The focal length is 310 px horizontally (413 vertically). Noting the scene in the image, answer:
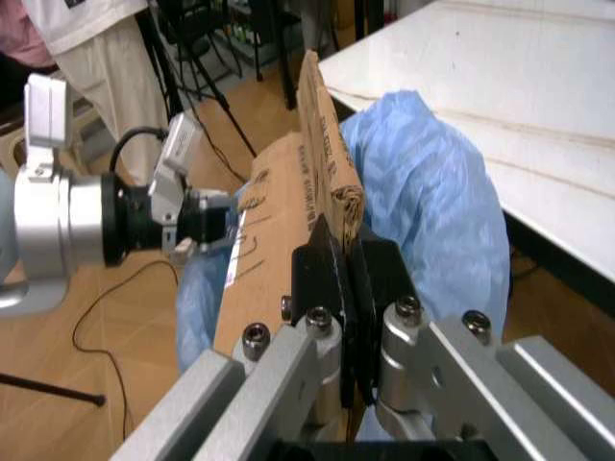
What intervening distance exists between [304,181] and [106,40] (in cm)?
105.4

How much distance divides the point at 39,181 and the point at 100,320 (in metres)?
1.406

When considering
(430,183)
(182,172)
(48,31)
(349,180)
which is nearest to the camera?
(349,180)

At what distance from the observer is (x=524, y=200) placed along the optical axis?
35.1 centimetres

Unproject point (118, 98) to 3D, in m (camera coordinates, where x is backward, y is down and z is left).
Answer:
(-1.049, -0.345, 0.634)

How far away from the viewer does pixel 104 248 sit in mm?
281

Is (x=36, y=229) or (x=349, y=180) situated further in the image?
(x=36, y=229)

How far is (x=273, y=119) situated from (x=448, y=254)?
6.927 ft

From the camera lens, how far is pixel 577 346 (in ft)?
3.320

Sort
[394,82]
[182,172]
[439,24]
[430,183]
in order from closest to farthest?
[430,183] < [182,172] < [394,82] < [439,24]

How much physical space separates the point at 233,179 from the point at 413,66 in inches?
55.05

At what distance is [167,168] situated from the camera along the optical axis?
0.287 meters

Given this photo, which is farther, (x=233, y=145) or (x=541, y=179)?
(x=233, y=145)

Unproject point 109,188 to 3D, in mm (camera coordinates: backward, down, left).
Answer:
(-280, -30, 177)

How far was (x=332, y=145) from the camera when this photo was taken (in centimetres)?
14.1

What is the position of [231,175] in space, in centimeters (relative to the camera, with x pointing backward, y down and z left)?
(-186.8, -26.2, 44.2)

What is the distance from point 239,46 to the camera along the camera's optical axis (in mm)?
2851

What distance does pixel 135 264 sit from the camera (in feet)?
5.208

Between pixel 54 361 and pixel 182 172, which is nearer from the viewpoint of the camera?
pixel 182 172

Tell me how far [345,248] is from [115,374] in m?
1.429

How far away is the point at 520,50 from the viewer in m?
0.547

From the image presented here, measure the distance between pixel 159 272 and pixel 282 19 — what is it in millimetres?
1441

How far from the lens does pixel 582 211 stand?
0.327m
